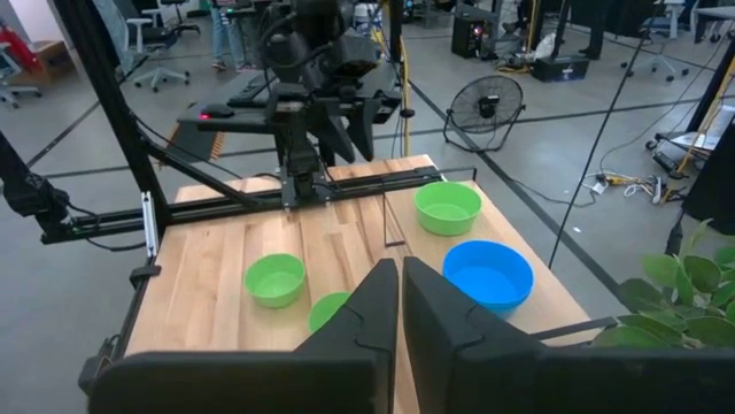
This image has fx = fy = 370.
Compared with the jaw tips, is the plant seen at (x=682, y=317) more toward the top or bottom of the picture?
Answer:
Bottom.
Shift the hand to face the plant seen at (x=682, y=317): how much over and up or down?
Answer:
212 mm to the right and 106 mm down.
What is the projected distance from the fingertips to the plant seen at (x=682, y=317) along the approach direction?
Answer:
Roughly 119 mm.
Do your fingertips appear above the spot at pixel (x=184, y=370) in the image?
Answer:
Yes.
